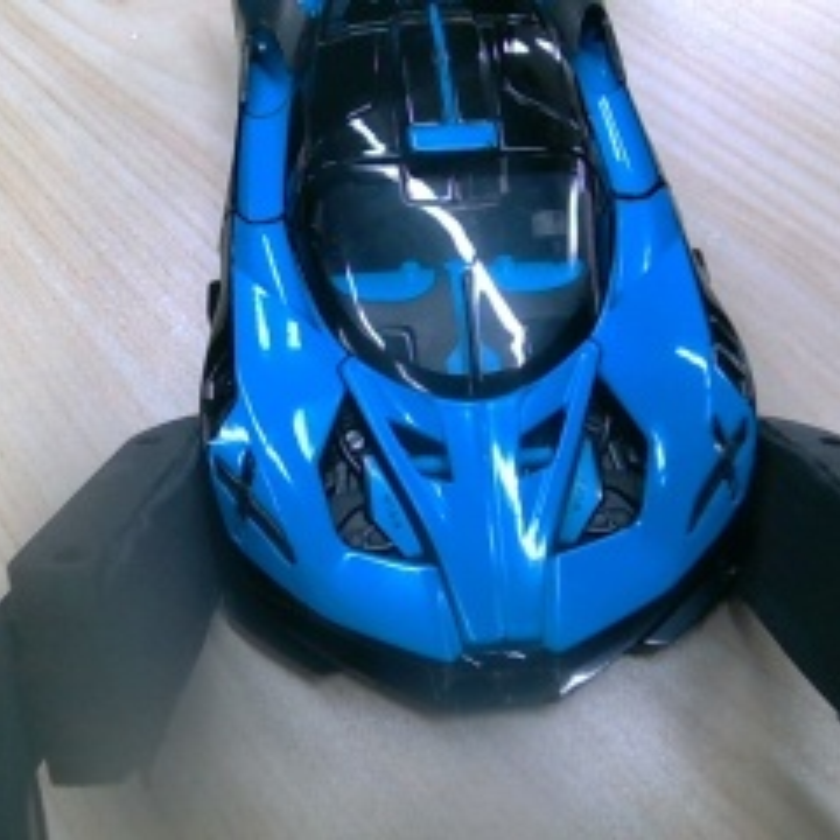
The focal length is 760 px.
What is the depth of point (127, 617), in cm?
6.6
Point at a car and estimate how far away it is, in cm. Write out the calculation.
Pixel: (481, 418)
Edges: (208, 351), (743, 351)
Span in the image = 743 − 208 = 535 px
True span ≈ 6.1 cm
Depth = focal length × true span / span in the image = 760 × 6.1 / 535 = 8.7 cm
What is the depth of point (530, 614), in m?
0.085
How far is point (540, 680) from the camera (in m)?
0.085
